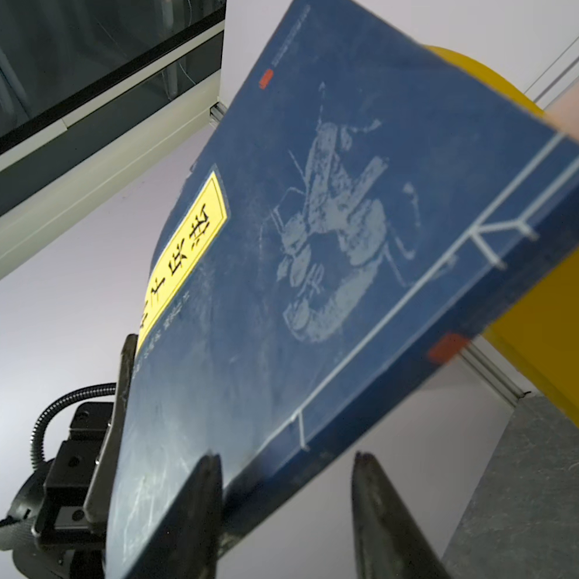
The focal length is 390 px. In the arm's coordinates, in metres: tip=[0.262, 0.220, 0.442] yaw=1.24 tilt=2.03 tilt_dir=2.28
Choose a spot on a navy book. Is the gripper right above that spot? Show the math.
Navy book: at (383, 200)
Where the gripper would land: (282, 474)
Error right in the image ~ 0.056 m
Error up in the image ~ -0.023 m (measured parallel to the ground, though from here the point appears above the landing spot)
Image right, in the arm's axes = (cos(yaw), sin(yaw)) = (cos(1.24), sin(1.24)) = (0.325, 0.946)
Image up, in the arm's axes = (-sin(yaw), cos(yaw)) = (-0.946, 0.325)
Move = error right * image right + error up * image up = 0.056 * (0.325, 0.946) + (-0.023) * (-0.946, 0.325) = (0.040, 0.046) m
New position = tip + move = (0.262, 0.220) + (0.040, 0.046) = (0.302, 0.266) m
Distance to move = sqrt(0.040**2 + 0.046**2) = 0.061 m
Lined up (within 0.02 m)? 0.061 >= 0.02, so no
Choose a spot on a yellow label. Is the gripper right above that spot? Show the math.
Yellow label: at (204, 220)
Where the gripper would land: (282, 474)
Error right in the image ~ 0.033 m (measured parallel to the ground, though from here the point appears left of the landing spot)
Error up in the image ~ 0.062 m
Image right, in the arm's axes = (cos(yaw), sin(yaw)) = (cos(1.24), sin(1.24)) = (0.325, 0.946)
Image up, in the arm's axes = (-sin(yaw), cos(yaw)) = (-0.946, 0.325)
Move = error right * image right + error up * image up = 0.033 * (0.325, 0.946) + 0.062 * (-0.946, 0.325) = (-0.048, 0.051) m
New position = tip + move = (0.262, 0.220) + (-0.048, 0.051) = (0.214, 0.271) m
Distance to move = sqrt((-0.048)**2 + 0.051**2) = 0.070 m
Lined up (within 0.02 m)? 0.070 >= 0.02, so no
